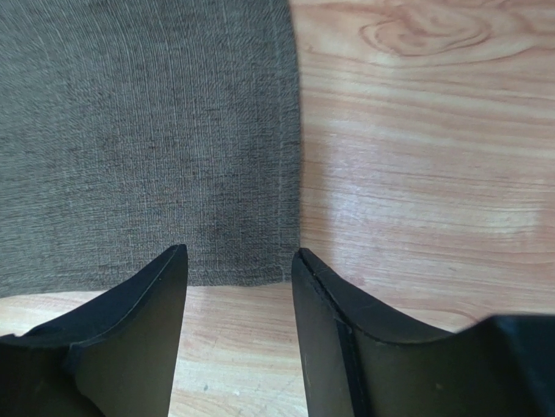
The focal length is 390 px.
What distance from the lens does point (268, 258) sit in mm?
168

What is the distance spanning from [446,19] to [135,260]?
0.155 m

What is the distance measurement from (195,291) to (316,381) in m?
0.085

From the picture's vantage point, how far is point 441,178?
16.2 cm

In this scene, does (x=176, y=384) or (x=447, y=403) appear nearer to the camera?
(x=447, y=403)

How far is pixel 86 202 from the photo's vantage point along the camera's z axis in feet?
0.531

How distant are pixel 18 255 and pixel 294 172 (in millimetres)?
129

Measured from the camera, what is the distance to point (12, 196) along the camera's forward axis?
0.161 meters

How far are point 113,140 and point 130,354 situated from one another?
106 mm

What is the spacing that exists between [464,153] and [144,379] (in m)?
0.140

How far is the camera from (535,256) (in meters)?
0.170

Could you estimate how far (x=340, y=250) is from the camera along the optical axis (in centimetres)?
16.8

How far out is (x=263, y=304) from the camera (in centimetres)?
17.3

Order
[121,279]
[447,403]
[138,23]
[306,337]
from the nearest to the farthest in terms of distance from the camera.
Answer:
1. [447,403]
2. [306,337]
3. [138,23]
4. [121,279]

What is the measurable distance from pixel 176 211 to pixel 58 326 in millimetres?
94

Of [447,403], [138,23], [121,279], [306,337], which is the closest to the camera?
[447,403]

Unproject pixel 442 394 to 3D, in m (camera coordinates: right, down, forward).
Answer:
(0.018, 0.021, 0.046)

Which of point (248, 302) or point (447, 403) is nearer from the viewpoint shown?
point (447, 403)

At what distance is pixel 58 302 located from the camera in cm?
17.2

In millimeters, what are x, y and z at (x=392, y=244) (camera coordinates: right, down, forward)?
(47, 15, 168)

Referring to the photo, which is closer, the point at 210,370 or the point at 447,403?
the point at 447,403

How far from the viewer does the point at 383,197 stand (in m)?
0.163

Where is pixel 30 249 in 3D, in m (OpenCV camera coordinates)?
(-0.111, 0.019, 0.166)
